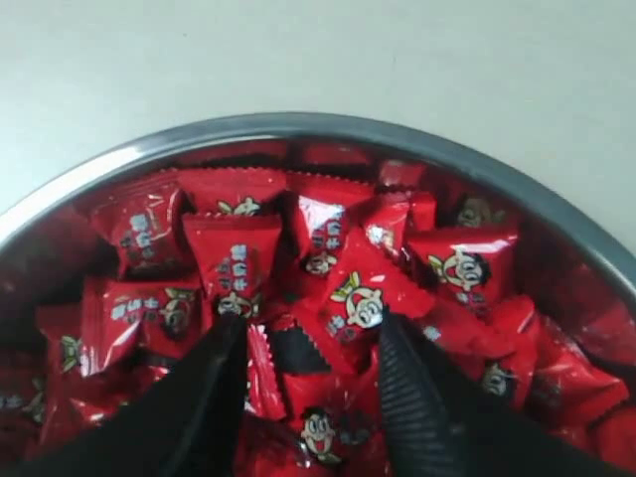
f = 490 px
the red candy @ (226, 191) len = 1 inch
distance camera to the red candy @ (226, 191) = 5 inches
